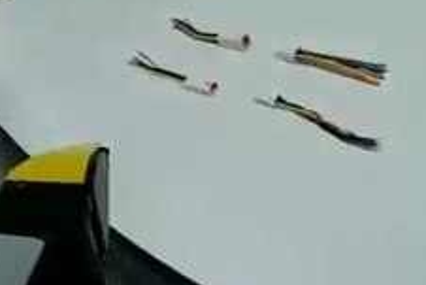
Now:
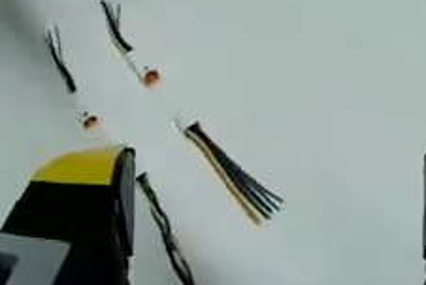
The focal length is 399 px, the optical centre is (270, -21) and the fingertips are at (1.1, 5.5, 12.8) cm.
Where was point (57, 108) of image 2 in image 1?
[175, 93]
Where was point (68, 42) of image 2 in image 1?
[156, 54]
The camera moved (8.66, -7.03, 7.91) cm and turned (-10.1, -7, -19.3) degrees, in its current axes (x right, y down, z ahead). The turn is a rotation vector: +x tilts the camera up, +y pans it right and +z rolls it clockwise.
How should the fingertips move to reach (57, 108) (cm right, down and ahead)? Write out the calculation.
In image 1: (175, 93)
Lens distortion: too large to triangulate
Estimated depth ≈ 22.4 cm
Right of the camera ≈ -13.9 cm
Down from the camera ≈ 8.4 cm
Offset = (right, down, depth) - fingertips = (-13.9, 8.4, 22.4) - (1.1, 5.5, 12.8) = (-15.0, 2.9, 9.6) cm
If I closed now, would that point be between the fingertips? no
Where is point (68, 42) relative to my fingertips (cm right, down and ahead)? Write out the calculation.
In image 1: (156, 54)
Lens distortion: too large to triangulate
Estimated depth ≈ 27.0 cm
Right of the camera ≈ -15.1 cm
Down from the camera ≈ 4.7 cm
Offset = (right, down, depth) - fingertips = (-15.1, 4.7, 27.0) - (1.1, 5.5, 12.8) = (-16.2, -0.8, 14.2) cm
If I closed now, would that point be between the fingertips? no
